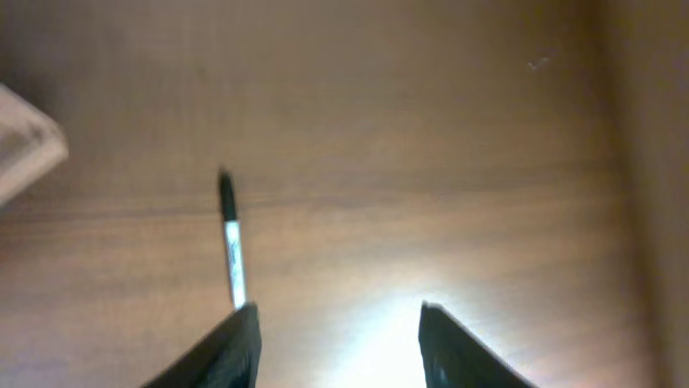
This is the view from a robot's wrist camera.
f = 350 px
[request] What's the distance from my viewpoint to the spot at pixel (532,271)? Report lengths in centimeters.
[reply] About 44.6 cm
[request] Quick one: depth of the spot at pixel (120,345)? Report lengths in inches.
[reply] About 12.8 in
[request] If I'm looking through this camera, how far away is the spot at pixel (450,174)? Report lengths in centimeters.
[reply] About 43.1 cm
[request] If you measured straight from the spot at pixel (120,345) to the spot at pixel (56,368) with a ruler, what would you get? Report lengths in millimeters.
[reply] About 52 mm
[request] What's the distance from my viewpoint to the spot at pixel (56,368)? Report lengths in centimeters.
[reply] About 31.0 cm
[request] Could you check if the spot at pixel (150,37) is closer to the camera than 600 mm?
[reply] Yes
